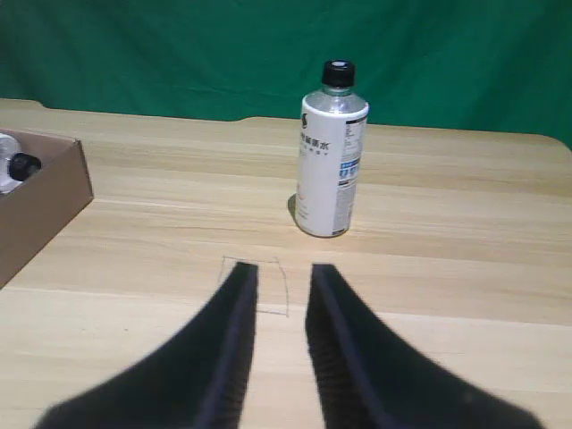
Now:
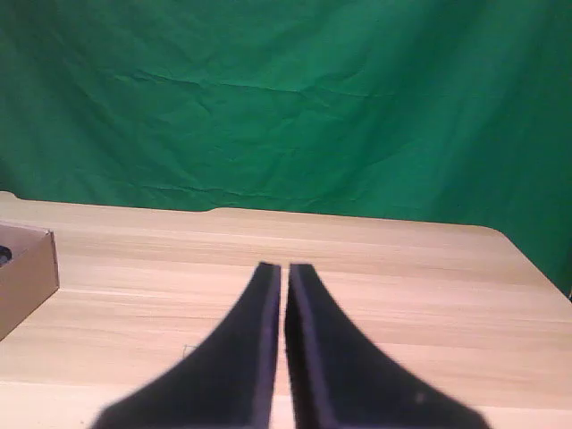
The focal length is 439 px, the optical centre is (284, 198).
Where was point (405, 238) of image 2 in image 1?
[451, 148]
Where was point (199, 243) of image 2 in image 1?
[231, 154]
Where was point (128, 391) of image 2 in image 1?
[167, 300]
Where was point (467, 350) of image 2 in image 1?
[516, 266]
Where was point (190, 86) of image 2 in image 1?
out of view
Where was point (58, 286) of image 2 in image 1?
[92, 196]
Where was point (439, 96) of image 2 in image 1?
out of view
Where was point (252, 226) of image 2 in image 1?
[286, 136]
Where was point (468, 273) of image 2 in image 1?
[520, 186]
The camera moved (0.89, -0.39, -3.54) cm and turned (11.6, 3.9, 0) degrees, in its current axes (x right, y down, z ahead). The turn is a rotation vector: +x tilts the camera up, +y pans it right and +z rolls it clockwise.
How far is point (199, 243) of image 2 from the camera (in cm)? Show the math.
Match in image 1: (231, 154)
Lens distortion: small
With the camera's turn undone = (231, 154) rotated by (-11.6, -3.9, 0) degrees = (200, 243)
Disparity in x = 200 - 199 = 1 px, too small to triangulate
Depth by eye ≈ 67.8 cm
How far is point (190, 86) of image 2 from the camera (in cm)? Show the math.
Match in image 1: out of view, so can't triangulate
Depth by eye ≈ 92.8 cm
